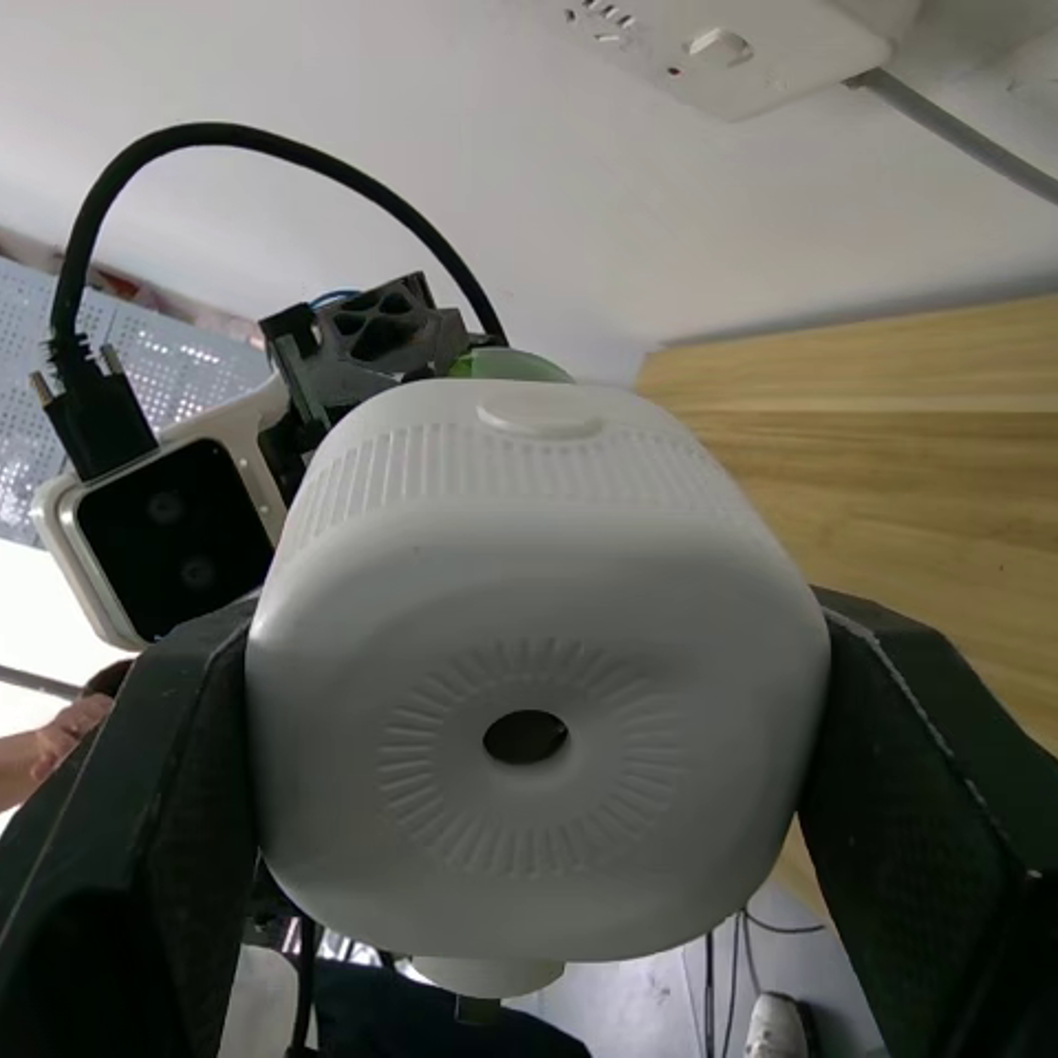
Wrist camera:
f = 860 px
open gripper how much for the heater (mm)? Around 55 millimetres.
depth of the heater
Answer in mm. Around 86 millimetres.
